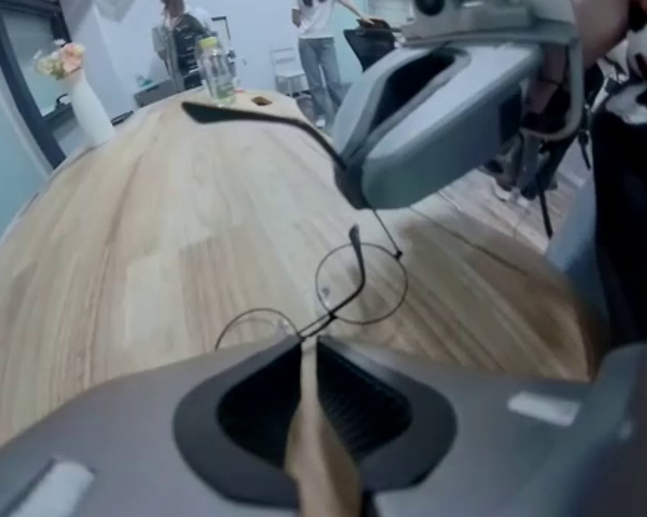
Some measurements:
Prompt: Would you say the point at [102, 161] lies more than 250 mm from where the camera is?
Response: Yes

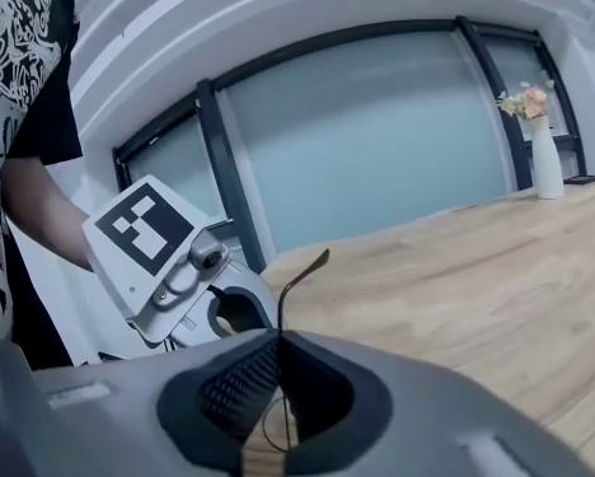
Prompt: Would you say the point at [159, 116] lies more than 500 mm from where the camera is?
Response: Yes

